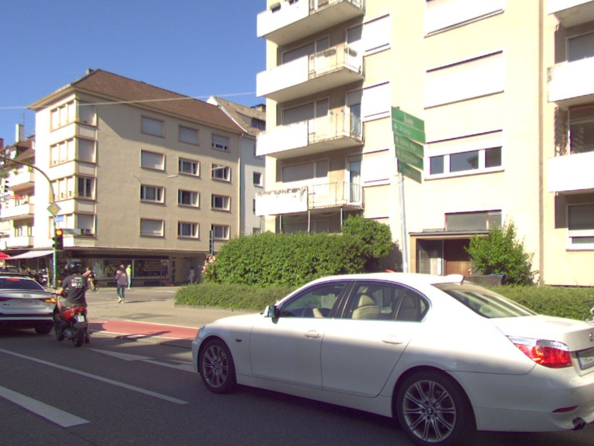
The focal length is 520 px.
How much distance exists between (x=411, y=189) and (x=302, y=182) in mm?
5930

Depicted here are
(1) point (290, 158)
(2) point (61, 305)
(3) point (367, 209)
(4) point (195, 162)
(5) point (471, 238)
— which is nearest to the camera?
(2) point (61, 305)

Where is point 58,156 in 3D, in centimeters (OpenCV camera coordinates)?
(-1873, -503, 4072)

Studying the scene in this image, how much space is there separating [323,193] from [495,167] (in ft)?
25.8

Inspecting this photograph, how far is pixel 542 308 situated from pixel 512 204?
14541 mm

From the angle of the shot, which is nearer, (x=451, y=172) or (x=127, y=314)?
(x=127, y=314)

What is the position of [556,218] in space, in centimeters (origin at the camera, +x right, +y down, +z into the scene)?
(874, -13, 1749)

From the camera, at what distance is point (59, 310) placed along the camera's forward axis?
35.0 feet

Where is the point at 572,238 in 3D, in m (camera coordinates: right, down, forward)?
(9.14, 0.50, 17.21)

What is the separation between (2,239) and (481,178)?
46340mm

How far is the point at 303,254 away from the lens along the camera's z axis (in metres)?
18.4

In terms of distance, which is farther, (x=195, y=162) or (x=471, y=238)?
(x=195, y=162)

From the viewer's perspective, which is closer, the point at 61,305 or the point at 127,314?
the point at 61,305

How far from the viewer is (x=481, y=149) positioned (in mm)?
19019

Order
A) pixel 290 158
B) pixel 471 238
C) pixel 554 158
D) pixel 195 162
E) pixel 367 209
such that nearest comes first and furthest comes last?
pixel 554 158 → pixel 471 238 → pixel 367 209 → pixel 290 158 → pixel 195 162

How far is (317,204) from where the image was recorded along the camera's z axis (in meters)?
21.9

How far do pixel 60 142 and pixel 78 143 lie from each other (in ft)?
7.46

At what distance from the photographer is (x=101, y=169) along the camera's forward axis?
40.1 metres

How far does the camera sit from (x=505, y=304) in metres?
4.13

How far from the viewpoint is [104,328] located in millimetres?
13357

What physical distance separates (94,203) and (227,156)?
47.7ft

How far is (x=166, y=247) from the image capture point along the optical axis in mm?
44100

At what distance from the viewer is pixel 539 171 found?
17.5 m
